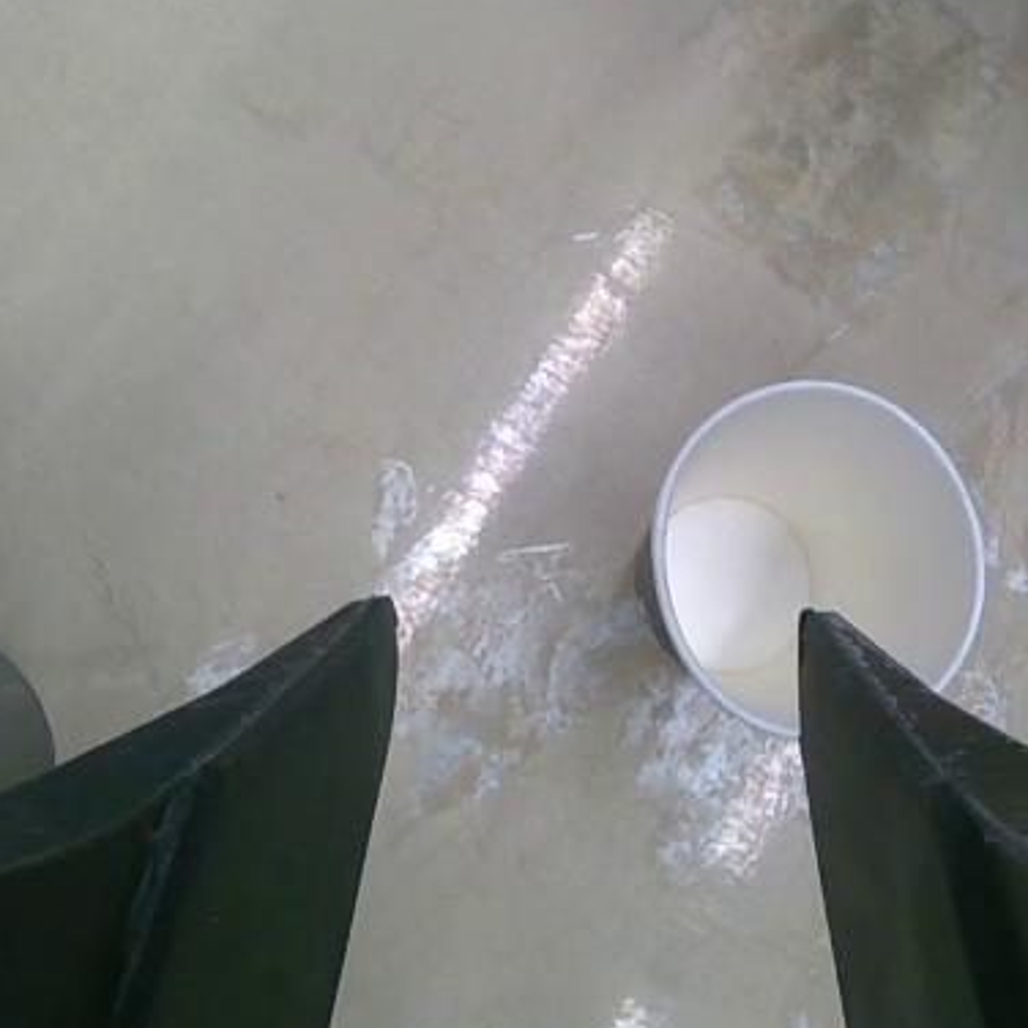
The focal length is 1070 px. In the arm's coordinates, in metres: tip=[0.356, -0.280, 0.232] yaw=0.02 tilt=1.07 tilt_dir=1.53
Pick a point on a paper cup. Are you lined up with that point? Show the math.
Paper cup: pixel (813, 496)
Where the gripper would land if lowered straight down: (545, 673)
Error right in the image ≈ 0.085 m
Error up in the image ≈ 0.056 m
Image right, in the arm's axes = (cos(yaw), sin(yaw)) = (cos(0.02), sin(0.02)) = (1.000, 0.020)
Image up, in the arm's axes = (-sin(yaw), cos(yaw)) = (-0.020, 1.000)
Move = error right · image right + error up · image up = 0.085 · (1.000, 0.020) + 0.056 · (-0.020, 1.000) = (0.084, 0.058) m
Goal = tip + move = (0.356, -0.280) + (0.084, 0.058) = (0.440, -0.222) m
Distance to move = √(0.084² + 0.058²) = 0.102 m
Lined up (within 0.02 m)? 0.102 ≥ 0.02, so no
